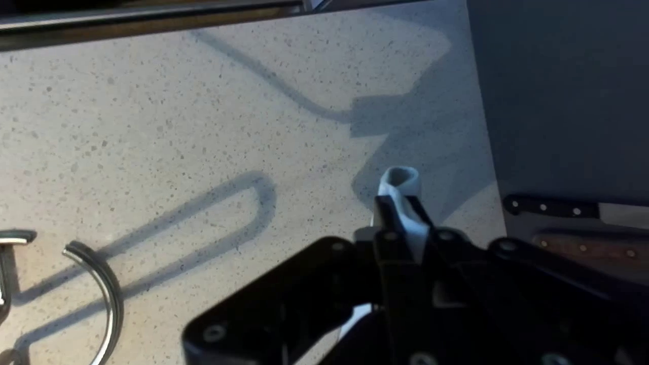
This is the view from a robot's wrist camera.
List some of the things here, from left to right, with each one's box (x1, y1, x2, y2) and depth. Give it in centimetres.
- black handled knife: [503, 195, 649, 229], 37.1 cm
- brown wooden handled knife: [532, 232, 649, 285], 37.5 cm

